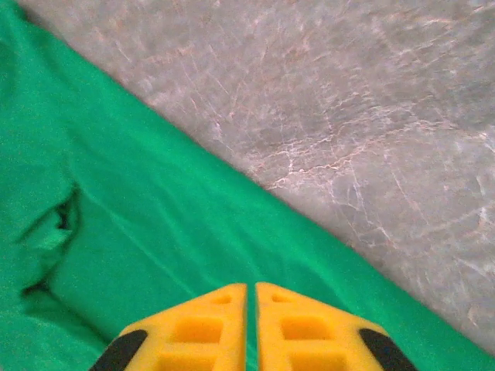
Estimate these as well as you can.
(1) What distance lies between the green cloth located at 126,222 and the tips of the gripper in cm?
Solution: 17.7
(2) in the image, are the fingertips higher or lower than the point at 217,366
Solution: higher
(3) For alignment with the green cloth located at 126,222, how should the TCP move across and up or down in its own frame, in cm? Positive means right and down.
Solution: -9.9, 6.1
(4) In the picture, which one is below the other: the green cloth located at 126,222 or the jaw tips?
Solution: the jaw tips
